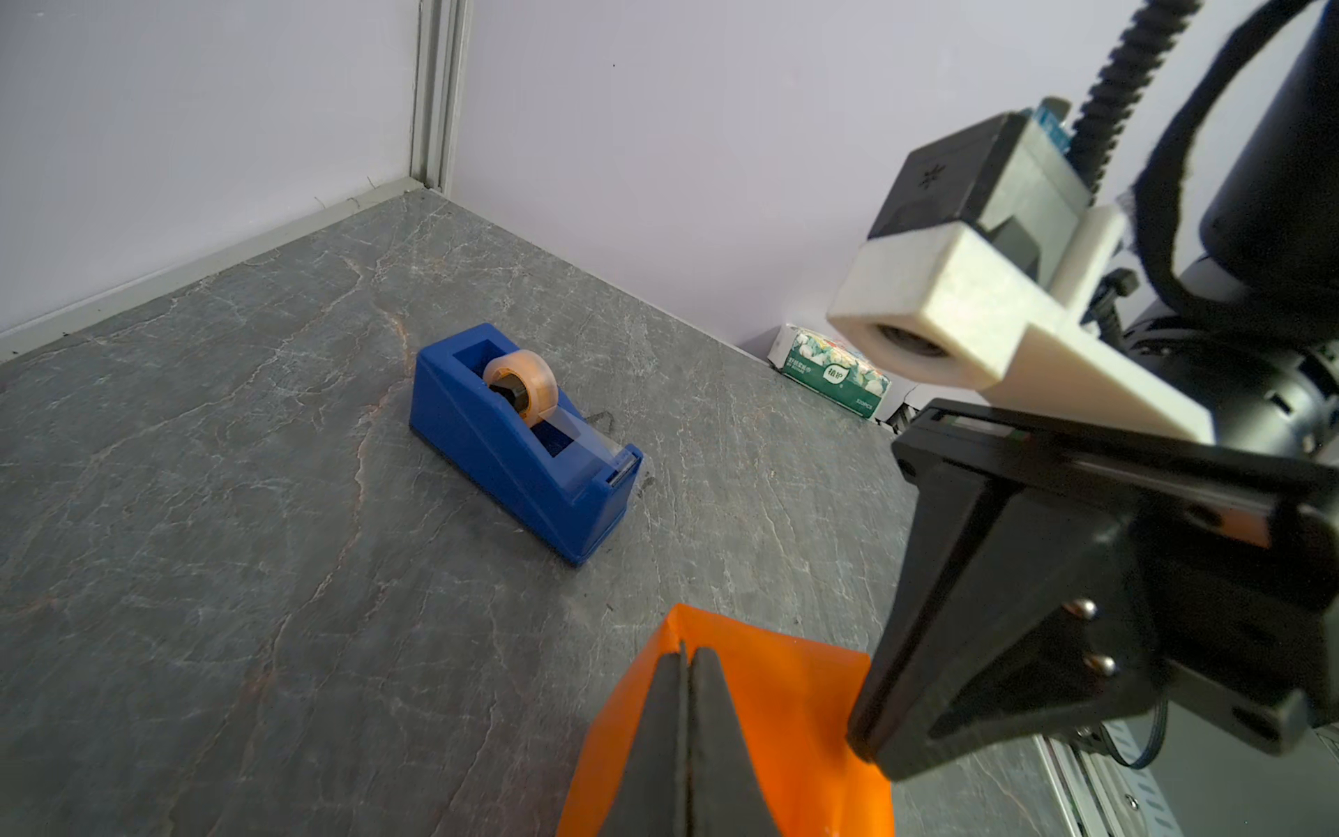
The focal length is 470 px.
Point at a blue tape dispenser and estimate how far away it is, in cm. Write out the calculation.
Position in the image: (522, 434)
Edge pixels: (478, 485), (561, 388)
Span in the image = sqrt((561 - 478)^2 + (485 - 388)^2) = 128 px
Physical span: about 8.0 cm
Depth = focal length * physical span / span in the image = 470 * 8.0 / 128 = 29.4 cm
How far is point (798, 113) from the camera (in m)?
0.528
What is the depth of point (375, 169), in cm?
51.8
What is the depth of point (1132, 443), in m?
0.118
